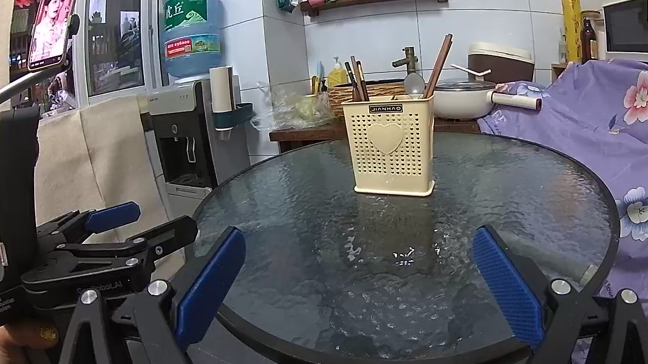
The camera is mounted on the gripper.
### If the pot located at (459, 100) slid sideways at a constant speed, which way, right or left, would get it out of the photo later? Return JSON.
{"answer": "left"}

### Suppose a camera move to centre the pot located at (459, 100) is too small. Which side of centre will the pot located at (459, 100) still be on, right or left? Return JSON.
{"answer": "right"}

